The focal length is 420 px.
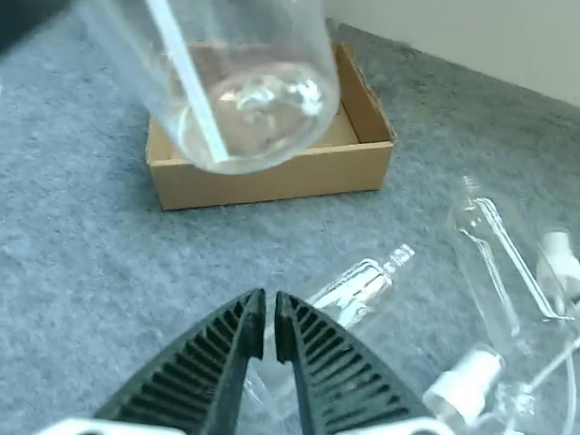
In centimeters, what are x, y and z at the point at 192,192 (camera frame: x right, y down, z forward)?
(-6.2, -1.6, 26.8)

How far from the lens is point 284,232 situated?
0.883 feet

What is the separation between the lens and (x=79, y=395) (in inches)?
7.97

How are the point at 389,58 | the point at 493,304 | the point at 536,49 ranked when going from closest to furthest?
the point at 493,304, the point at 536,49, the point at 389,58

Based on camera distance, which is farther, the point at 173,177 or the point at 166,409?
the point at 173,177

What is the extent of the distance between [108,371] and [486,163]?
28.4cm

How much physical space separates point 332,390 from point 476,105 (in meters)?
0.34

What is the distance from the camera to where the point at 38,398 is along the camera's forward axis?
0.20 meters

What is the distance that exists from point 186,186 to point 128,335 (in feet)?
0.30

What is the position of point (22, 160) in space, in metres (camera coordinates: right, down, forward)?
(-0.193, -0.041, 0.309)

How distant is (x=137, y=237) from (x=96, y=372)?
0.278ft

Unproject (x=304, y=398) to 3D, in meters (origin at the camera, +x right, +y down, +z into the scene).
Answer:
(0.003, 0.038, 0.089)

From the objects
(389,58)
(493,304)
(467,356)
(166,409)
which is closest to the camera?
(166,409)

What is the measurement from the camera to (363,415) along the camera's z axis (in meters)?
0.08

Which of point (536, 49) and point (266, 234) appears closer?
point (266, 234)

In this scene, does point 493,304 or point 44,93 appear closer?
point 493,304

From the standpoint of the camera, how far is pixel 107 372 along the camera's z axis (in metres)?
0.21

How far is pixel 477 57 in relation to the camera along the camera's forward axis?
0.40 m

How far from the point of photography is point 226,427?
9.0cm

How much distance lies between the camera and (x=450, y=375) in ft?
0.65

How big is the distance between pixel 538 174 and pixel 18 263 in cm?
35.1

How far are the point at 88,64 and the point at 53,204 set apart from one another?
17.8 cm

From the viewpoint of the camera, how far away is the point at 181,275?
247 mm
